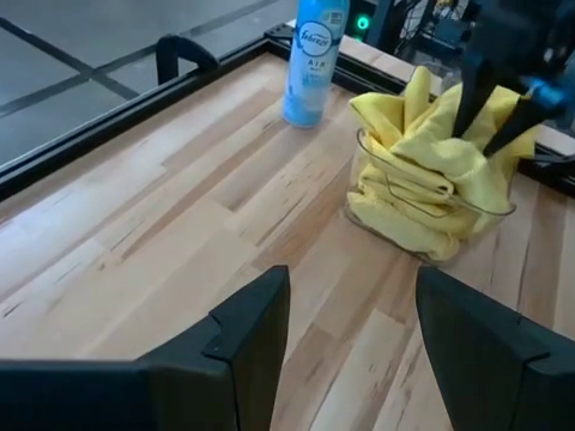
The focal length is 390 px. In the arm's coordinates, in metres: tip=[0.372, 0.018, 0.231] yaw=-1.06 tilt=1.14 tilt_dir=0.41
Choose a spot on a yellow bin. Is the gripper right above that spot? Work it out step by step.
Yellow bin: at (434, 180)
Going straight down, the gripper lands: below the picture
Gap right in the picture ≈ 0.123 m
Gap up in the picture ≈ 0.222 m
Picture right, in the arm's axes = (cos(yaw), sin(yaw)) = (cos(-1.06), sin(-1.06)) = (0.489, -0.872)
Picture up, in the arm's axes = (-sin(yaw), cos(yaw)) = (0.872, 0.489)
Move = gap right × picture right + gap up × picture up = 0.123 × (0.489, -0.872) + 0.222 × (0.872, 0.489) = (0.254, 0.001) m
Goal = tip + move = (0.372, 0.018) + (0.254, 0.001) = (0.626, 0.019) m
Length of the move = √(0.254² + 0.001²) = 0.254 m
Lined up (within 0.02 m)? 0.254 ≥ 0.02, so no
